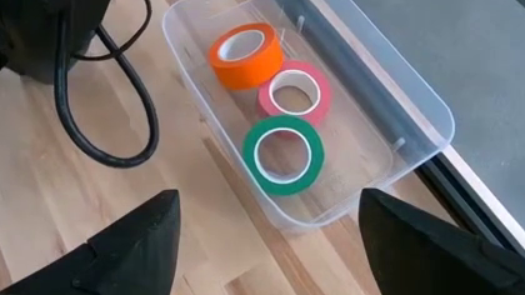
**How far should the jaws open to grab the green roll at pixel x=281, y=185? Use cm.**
5.7 cm

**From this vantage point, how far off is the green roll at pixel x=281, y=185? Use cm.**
30.3 cm

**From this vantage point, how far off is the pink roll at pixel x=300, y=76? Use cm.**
34.7 cm

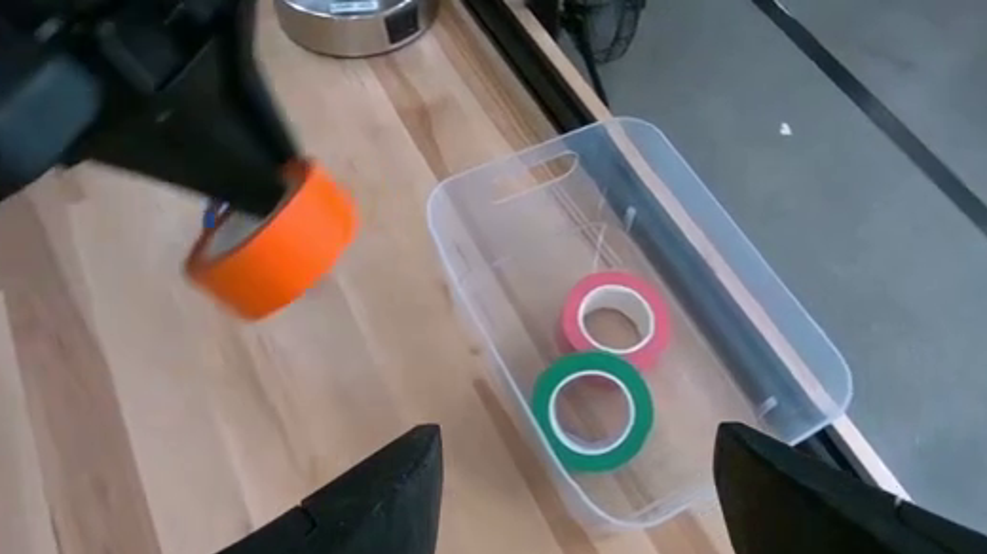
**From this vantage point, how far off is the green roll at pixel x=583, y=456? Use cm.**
30.6 cm

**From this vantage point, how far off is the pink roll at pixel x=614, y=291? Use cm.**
35.2 cm

